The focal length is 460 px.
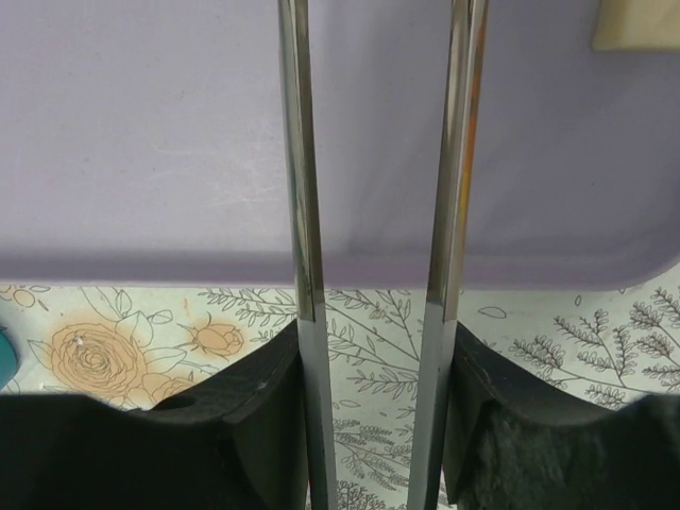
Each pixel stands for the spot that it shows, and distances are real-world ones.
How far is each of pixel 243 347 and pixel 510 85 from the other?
0.14 meters

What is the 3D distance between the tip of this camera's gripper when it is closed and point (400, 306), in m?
0.04

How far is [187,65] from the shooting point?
0.15 meters

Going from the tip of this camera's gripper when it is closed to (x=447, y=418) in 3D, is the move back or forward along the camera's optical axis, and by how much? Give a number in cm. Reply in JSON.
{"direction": "back", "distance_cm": 4.4}

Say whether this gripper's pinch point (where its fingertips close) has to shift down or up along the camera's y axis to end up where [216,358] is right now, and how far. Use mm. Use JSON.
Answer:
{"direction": "down", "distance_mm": 24}

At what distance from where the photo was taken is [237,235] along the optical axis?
0.17 metres

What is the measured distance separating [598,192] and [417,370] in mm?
100

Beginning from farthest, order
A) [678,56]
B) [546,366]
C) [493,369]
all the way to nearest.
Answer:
[546,366]
[678,56]
[493,369]

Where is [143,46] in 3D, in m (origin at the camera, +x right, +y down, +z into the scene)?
(-0.060, -0.064, 0.147)

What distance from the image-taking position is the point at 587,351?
18.3 centimetres

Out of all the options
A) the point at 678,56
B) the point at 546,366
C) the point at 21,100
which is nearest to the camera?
the point at 678,56

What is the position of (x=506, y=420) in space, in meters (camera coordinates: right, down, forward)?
(0.022, 0.022, 0.059)

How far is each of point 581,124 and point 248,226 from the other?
11.9 centimetres

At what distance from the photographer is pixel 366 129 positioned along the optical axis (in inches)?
5.95

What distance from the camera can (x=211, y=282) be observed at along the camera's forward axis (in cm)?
16.7

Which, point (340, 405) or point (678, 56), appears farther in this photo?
point (340, 405)

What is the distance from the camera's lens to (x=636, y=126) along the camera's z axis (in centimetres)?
14.2

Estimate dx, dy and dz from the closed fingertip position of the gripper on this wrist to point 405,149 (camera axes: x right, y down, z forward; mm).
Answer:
(10, -55, 4)

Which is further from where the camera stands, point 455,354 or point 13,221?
point 13,221

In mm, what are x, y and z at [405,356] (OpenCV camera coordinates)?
(28, 43, 192)

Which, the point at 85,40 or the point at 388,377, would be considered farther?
the point at 388,377

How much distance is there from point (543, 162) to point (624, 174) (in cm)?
2.9

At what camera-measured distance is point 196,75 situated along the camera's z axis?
149 mm

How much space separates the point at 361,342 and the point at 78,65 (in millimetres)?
138

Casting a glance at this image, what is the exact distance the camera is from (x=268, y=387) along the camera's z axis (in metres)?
0.08

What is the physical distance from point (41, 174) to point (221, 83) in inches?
2.89

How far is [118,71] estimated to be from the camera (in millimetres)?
151
